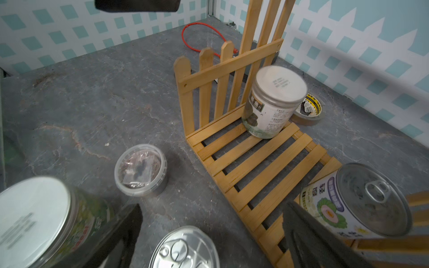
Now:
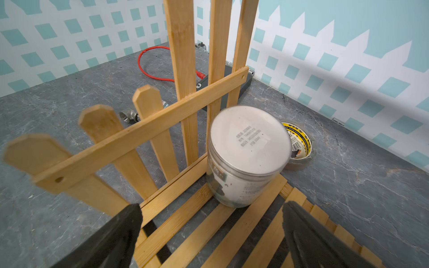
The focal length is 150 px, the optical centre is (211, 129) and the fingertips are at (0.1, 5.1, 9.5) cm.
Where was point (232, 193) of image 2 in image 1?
[263, 121]
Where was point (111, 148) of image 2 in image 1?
[206, 75]
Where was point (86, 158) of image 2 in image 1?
[196, 77]
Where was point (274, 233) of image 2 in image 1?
[284, 157]
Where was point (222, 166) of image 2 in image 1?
[262, 98]
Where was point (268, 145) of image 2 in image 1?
[292, 89]
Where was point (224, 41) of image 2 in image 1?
[273, 17]
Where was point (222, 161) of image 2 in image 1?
[264, 93]
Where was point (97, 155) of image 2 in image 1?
[200, 77]
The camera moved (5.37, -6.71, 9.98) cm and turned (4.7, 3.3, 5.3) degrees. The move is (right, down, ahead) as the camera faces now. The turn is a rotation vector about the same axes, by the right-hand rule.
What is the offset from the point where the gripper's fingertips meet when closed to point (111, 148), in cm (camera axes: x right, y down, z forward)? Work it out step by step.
Same point in image 1: (206, 75)
Lens distortion: small
Without the rotation = (206, 75) rotated by (-4.7, -3.3, -5.3) degrees = (193, 89)
Disparity in x = 193 - 111 = 82 px
Pixels from centre = 193 - 211 = -18 px
Depth = (focal length * move right - pixels from centre * move ahead) / disparity = (150 * 5.37 - (-18) * 9.98) / 82 = (805.5 - (-179.64)) / 82 = 985.14 / 82 = 12.0 cm
Right of the camera = (x - centre x) * depth / focal length = (111 - 211) * 12.0 / 150 = -8.0 cm
Down from the camera = (y - centre y) * depth / focal length = (148 - 129) * 12.0 / 150 = 1.5 cm
Offset = (right, down, depth) - fingertips = (-8.0, 1.5, 12.0) - (0.1, 5.1, 9.5) = (-8.1, -3.6, 2.5) cm
Between the fingers? no
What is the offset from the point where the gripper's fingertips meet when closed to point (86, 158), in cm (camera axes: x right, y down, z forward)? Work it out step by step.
Same point in image 1: (196, 77)
Lens distortion: small
Without the rotation = (196, 77) rotated by (-4.7, -3.3, -5.3) degrees = (184, 92)
Disparity in x = 184 - 86 = 98 px
Pixels from centre = 184 - 211 = -27 px
Depth = (focal length * move right - pixels from centre * move ahead) / disparity = (150 * 5.37 - (-27) * 9.98) / 98 = (805.5 - (-269.46)) / 98 = 1074.96 / 98 = 11.0 cm
Right of the camera = (x - centre x) * depth / focal length = (86 - 211) * 11.0 / 150 = -9.2 cm
Down from the camera = (y - centre y) * depth / focal length = (158 - 129) * 11.0 / 150 = 2.1 cm
Offset = (right, down, depth) - fingertips = (-9.2, 2.1, 11.0) - (0.1, 5.1, 9.5) = (-9.3, -3.0, 1.5) cm
Between the fingers? no
